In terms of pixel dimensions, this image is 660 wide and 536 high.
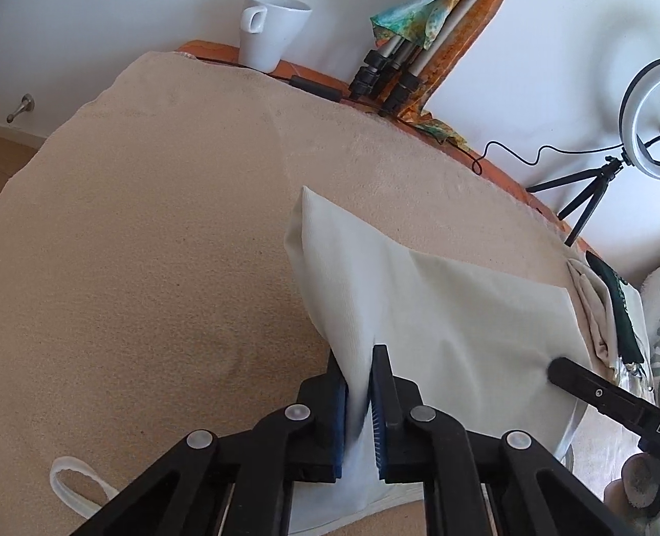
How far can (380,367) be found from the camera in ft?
0.34

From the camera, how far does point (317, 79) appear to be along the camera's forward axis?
0.38m

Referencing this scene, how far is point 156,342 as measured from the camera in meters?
0.15

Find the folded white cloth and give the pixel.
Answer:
(452,314)

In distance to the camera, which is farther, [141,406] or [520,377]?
[520,377]

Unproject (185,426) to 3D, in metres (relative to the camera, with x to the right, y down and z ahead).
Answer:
(-0.074, 0.079, 0.132)

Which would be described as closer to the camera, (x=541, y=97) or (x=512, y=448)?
(x=512, y=448)

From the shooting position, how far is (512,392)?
7.11 inches

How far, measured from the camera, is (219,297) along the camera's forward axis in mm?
175

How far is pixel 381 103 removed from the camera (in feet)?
1.27

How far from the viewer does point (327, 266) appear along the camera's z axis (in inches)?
4.91

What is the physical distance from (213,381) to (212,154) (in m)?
0.17

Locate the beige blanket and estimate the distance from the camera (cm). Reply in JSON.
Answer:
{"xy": [119, 273], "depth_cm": 15.6}

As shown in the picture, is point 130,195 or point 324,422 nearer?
point 324,422

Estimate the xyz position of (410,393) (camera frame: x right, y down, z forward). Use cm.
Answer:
(2.4, 3.9, 9.0)

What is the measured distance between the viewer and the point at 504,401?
177 mm

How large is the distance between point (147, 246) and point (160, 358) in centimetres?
7.0

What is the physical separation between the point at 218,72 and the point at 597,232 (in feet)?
2.77

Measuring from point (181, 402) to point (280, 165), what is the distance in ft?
0.63
